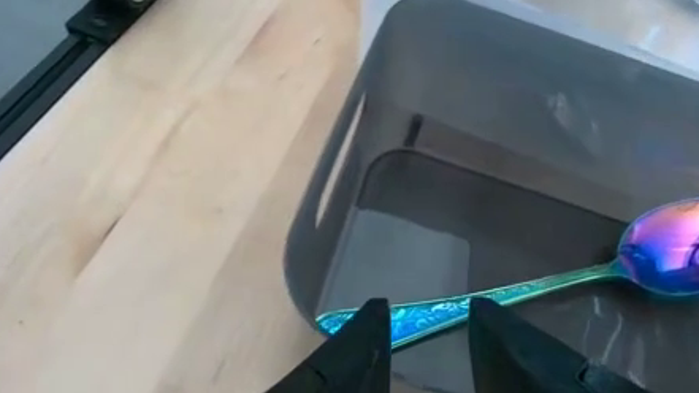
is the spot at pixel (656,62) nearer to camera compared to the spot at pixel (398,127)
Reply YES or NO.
YES.
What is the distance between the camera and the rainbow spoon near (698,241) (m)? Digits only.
0.203
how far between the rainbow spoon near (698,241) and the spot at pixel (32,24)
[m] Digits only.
0.336
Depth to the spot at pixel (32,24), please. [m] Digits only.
0.282
